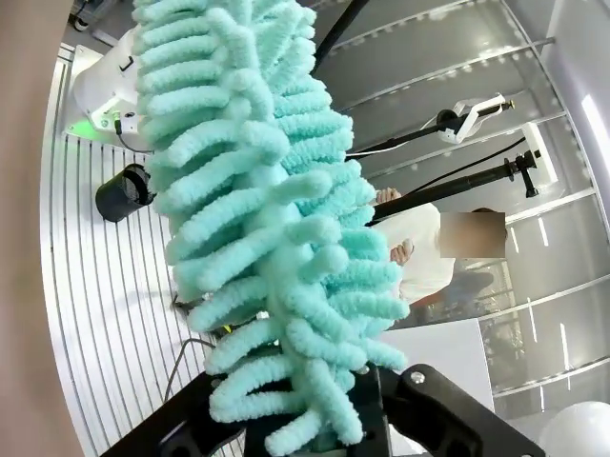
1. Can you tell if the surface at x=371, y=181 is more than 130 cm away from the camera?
Yes.
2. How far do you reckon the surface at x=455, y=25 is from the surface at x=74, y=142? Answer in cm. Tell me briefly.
The distance is about 272 cm.
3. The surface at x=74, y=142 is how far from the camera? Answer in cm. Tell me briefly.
About 55 cm.
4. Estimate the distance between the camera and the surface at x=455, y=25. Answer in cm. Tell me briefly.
The camera is 218 cm from the surface at x=455, y=25.
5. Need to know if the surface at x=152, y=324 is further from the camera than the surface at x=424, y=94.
No.
